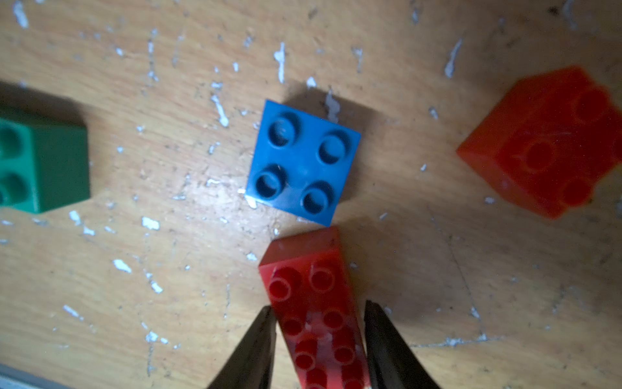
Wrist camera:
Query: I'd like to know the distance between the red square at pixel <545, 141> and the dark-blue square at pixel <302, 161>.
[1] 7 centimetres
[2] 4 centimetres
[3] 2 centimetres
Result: 1
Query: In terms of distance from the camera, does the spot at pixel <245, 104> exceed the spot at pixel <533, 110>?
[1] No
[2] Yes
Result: 2
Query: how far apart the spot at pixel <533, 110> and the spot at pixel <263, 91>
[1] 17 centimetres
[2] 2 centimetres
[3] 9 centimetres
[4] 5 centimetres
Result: 3
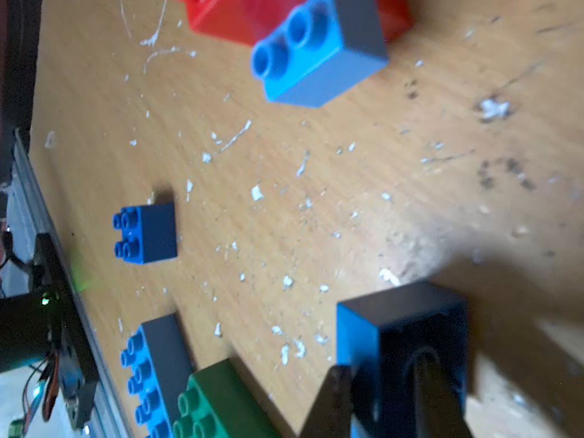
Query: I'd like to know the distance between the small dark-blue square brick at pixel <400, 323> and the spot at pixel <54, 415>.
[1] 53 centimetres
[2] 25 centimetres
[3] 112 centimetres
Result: 1
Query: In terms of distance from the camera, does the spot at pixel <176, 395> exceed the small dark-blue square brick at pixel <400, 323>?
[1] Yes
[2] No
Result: 1
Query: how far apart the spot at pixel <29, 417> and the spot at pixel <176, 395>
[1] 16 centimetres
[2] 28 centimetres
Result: 2
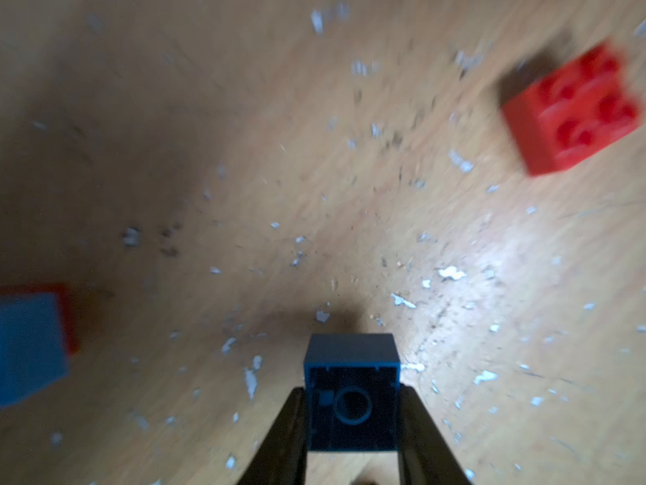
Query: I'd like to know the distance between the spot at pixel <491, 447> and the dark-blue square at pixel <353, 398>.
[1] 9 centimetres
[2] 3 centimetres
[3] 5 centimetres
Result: 1
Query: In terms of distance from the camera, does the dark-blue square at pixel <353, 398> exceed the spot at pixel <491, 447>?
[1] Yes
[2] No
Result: 2
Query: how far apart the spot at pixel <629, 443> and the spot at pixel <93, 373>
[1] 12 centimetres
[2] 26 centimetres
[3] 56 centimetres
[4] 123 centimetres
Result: 2
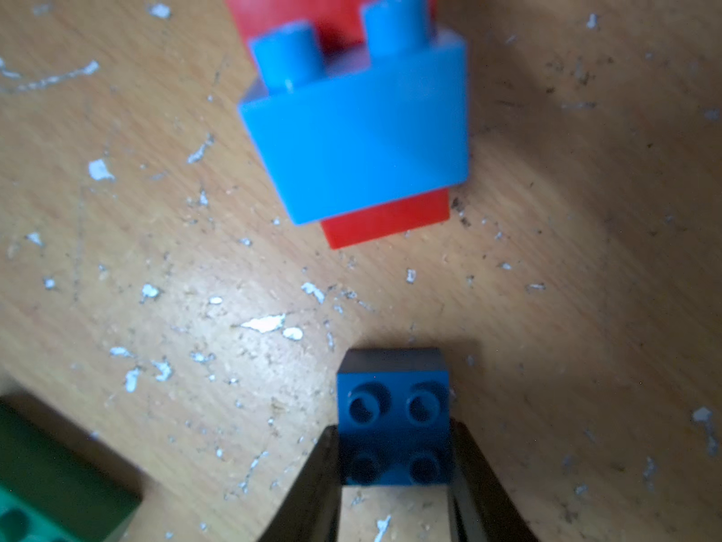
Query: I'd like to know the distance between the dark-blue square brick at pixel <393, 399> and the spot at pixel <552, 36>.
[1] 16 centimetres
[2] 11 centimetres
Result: 2
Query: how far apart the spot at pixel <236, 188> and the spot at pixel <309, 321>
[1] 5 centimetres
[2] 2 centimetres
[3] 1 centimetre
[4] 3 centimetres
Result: 1
